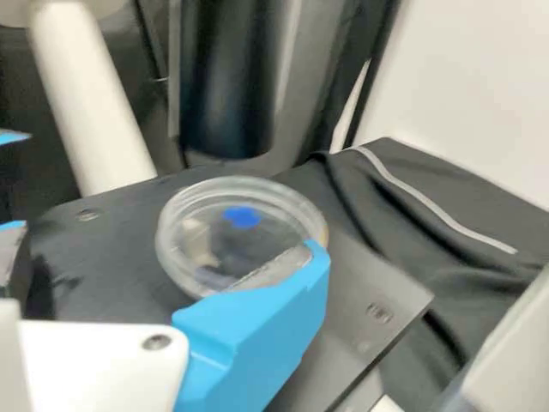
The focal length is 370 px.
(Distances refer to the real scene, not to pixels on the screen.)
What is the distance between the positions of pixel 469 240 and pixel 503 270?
0.224 ft

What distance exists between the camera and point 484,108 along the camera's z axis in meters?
0.779

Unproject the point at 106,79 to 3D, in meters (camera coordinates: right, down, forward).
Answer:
(-0.120, -0.089, 0.266)

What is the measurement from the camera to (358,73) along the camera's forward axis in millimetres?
911

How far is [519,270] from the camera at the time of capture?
539mm

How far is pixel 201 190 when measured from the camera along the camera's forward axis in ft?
0.763

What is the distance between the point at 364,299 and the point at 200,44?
15.3cm

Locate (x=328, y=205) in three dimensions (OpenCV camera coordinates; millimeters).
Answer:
(87, 0, 639)

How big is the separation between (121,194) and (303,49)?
667mm

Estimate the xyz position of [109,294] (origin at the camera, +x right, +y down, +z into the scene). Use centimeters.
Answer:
(-8.3, 4.4, 18.5)

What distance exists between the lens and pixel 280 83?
14.5cm

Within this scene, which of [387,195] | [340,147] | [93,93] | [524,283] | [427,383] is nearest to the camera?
[93,93]

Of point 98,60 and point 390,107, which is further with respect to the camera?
point 390,107

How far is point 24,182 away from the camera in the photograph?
2.489 feet

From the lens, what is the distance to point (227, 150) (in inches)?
5.73

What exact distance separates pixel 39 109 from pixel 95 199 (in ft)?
1.951

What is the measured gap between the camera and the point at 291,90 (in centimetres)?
85.8

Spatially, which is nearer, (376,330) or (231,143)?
(231,143)

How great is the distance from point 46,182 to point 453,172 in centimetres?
85.3

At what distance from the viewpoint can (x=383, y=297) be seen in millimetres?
211

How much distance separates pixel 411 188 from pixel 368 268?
0.515 metres

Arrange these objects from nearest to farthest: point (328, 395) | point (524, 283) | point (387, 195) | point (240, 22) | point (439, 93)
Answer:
1. point (240, 22)
2. point (328, 395)
3. point (524, 283)
4. point (387, 195)
5. point (439, 93)
